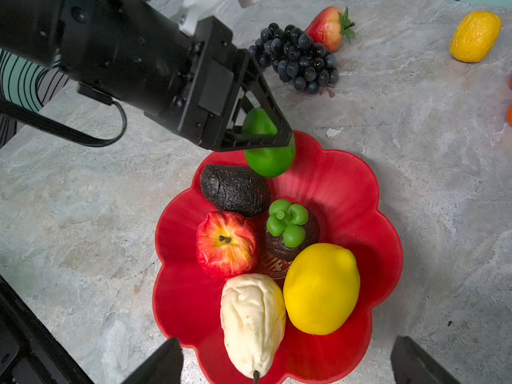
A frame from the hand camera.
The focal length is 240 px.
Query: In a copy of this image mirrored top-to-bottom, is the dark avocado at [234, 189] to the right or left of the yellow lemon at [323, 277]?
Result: Left.
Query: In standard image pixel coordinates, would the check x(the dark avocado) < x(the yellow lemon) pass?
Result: Yes.
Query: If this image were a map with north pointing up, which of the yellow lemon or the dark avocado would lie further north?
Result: The dark avocado.
